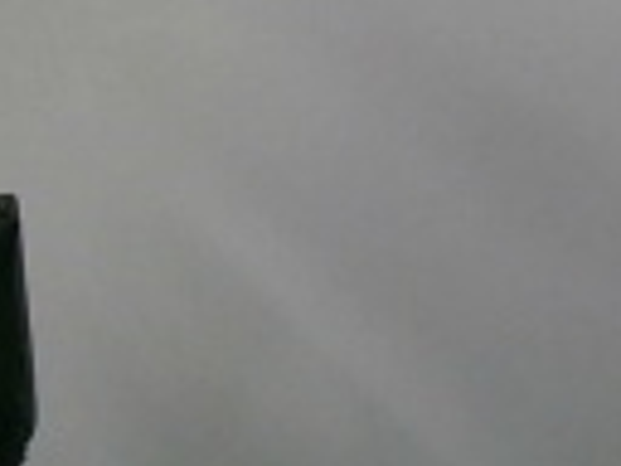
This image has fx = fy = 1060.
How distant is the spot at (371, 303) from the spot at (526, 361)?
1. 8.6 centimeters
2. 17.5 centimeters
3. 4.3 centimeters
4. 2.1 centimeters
4
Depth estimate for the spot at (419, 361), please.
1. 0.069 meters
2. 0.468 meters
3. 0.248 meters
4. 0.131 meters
4
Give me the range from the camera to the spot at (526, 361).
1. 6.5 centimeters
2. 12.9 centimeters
2
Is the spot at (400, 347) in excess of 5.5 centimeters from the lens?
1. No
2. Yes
2
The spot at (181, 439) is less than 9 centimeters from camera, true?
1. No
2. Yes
1
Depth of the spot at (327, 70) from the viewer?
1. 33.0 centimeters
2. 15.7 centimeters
2
